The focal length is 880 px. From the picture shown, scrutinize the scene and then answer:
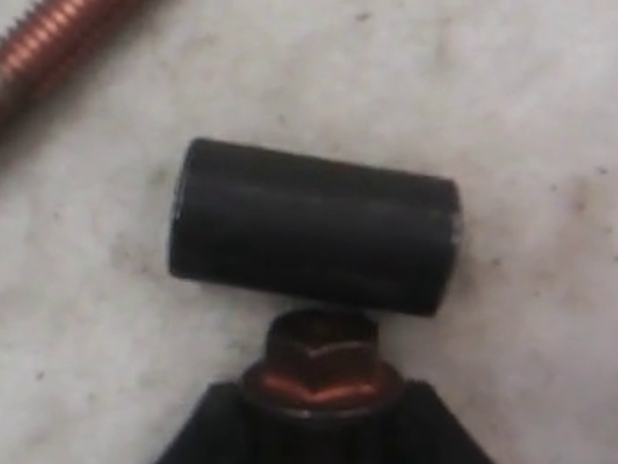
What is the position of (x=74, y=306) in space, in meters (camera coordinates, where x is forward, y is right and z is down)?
(0.118, -0.031, 0.010)

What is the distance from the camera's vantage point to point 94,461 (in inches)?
4.80

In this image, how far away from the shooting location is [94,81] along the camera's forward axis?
0.113 metres

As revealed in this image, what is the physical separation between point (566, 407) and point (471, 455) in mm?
34

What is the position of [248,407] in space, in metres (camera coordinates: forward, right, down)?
(0.106, -0.007, 0.021)

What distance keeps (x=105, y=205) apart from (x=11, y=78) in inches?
0.80

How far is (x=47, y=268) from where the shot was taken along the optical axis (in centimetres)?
11.7

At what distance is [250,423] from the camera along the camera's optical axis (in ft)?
0.344

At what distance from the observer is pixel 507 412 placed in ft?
0.404

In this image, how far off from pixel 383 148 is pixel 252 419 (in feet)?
0.127

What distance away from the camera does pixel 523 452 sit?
0.407 feet

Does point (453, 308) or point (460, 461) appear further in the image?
point (453, 308)

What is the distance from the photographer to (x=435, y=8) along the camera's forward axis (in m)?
0.113

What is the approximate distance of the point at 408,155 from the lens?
0.116 m

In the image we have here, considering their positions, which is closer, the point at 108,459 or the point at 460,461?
the point at 460,461

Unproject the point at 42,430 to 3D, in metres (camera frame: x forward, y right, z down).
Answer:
(0.121, -0.036, 0.027)

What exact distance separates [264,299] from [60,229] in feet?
0.094

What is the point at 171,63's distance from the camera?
113mm

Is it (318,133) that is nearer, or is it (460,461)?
(460,461)

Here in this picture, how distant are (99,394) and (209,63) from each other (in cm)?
4.7
